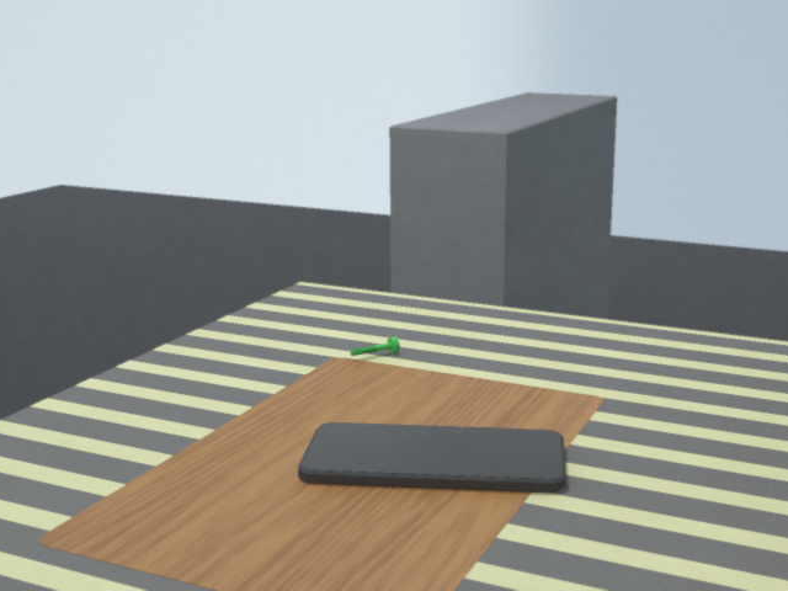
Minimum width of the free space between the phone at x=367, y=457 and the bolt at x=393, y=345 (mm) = 133
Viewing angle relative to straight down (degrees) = 74
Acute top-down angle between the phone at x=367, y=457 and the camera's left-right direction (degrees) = 7
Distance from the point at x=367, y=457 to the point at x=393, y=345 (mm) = 203
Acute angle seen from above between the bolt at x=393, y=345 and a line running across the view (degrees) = 29
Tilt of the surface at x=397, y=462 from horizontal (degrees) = 0
